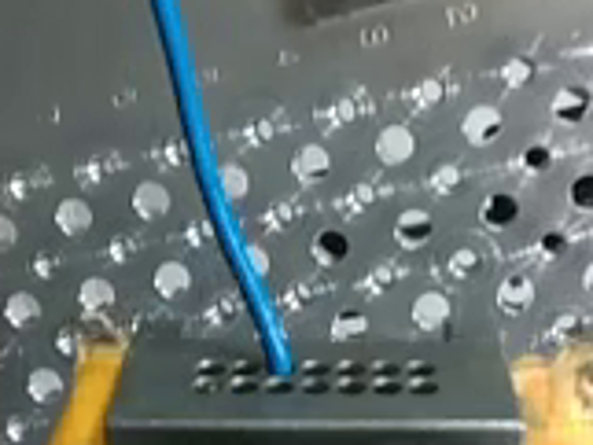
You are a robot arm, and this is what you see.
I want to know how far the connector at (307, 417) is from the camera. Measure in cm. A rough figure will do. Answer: roughly 11 centimetres
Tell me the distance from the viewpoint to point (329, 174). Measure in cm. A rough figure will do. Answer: roughly 26 centimetres
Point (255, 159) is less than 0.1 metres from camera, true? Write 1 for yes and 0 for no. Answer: 0
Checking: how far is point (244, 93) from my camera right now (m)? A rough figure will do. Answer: roughly 0.26 metres
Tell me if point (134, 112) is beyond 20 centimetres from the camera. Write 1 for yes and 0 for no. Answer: 1
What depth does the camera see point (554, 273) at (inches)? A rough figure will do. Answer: roughly 10 inches
